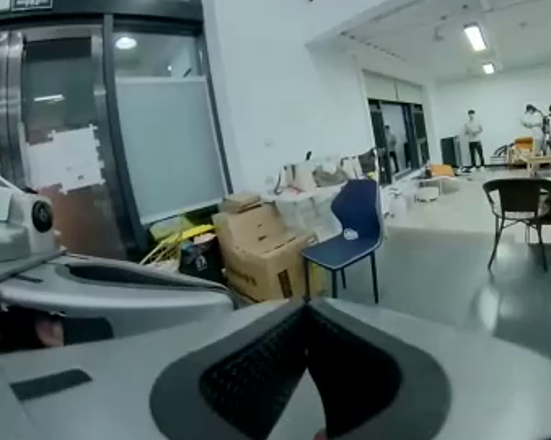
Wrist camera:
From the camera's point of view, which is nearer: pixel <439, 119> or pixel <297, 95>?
Pixel <297, 95>, it seems.
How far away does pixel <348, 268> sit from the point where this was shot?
That's 2.18 m.
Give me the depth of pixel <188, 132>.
2.22 m or so.
